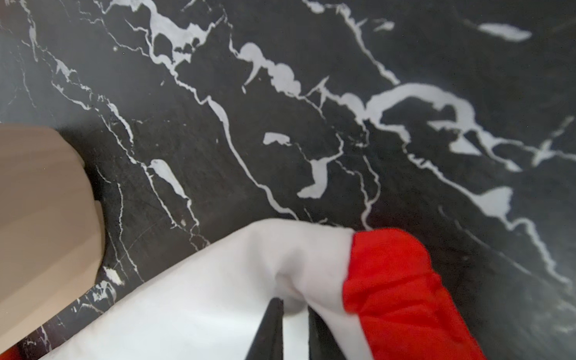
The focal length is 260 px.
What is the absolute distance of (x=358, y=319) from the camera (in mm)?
70

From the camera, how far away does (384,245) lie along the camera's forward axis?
7.2cm

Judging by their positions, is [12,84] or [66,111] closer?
[66,111]

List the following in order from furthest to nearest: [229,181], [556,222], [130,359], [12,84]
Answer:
1. [12,84]
2. [130,359]
3. [229,181]
4. [556,222]

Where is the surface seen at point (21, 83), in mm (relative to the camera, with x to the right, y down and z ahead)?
(-177, -61, 176)

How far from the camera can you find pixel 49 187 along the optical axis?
0.14 meters

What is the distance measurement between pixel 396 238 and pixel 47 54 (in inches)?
8.17

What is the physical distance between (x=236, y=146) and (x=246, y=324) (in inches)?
2.54

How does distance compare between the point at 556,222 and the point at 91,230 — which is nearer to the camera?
the point at 556,222

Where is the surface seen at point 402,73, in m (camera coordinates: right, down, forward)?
(0.032, -0.028, 0.069)

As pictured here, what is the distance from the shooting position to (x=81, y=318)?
0.19 meters

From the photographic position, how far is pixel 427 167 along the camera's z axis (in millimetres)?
70

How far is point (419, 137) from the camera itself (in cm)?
7.0

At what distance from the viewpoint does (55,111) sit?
0.16m

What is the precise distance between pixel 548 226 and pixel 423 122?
0.120 feet

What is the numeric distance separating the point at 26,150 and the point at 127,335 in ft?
0.34

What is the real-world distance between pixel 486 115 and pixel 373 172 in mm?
31

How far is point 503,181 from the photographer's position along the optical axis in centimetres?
6.3

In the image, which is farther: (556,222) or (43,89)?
(43,89)

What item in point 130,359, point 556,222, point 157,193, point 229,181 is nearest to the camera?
point 556,222

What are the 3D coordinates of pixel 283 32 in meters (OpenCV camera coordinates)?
(-0.001, -0.046, 0.084)

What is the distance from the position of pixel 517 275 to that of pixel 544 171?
1.00 inches

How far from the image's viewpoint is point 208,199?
11.4cm
